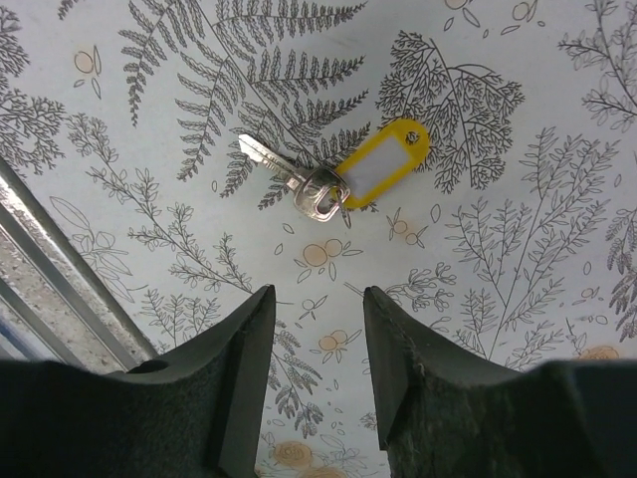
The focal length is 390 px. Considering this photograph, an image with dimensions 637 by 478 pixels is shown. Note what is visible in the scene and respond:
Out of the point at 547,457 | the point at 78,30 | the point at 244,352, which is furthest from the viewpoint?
the point at 78,30

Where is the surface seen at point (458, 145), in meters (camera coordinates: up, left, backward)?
(0.042, -0.059, -0.168)

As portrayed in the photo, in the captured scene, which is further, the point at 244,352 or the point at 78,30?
the point at 78,30

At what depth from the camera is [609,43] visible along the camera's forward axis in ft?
0.492

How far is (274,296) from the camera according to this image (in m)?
0.142

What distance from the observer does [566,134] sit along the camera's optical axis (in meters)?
0.166

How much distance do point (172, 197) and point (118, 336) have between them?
94 mm

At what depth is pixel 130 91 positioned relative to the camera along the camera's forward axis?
0.508 ft

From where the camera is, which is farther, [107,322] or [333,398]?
[333,398]

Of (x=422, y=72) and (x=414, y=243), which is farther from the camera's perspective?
(x=414, y=243)

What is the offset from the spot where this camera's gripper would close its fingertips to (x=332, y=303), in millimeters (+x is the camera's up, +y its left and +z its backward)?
(-13, -6, -57)

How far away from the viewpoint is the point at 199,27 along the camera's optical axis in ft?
0.475

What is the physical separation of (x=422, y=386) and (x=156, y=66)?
0.497 feet

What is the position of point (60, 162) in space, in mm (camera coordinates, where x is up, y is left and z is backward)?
(35, 114, -168)

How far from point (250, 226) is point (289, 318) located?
0.057 meters

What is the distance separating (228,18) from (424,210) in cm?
11.4

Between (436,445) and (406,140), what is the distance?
0.131 metres

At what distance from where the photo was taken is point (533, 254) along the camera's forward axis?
0.638ft

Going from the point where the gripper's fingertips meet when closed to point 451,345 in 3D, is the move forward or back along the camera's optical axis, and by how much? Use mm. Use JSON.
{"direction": "back", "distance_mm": 60}

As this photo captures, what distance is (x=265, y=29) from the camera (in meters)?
0.146

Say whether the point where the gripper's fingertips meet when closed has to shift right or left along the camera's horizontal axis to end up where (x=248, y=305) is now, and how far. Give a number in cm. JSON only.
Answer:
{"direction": "left", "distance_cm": 2.2}

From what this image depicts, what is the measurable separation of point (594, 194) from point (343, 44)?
13.4cm

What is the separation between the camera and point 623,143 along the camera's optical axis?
0.169m

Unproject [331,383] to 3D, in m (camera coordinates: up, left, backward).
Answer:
(-0.085, -0.006, -0.235)

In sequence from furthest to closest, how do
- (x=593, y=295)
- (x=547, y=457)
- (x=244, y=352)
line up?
(x=593, y=295) → (x=244, y=352) → (x=547, y=457)

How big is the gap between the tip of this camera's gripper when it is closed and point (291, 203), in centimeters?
4.9

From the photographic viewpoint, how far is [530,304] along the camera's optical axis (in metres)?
0.209
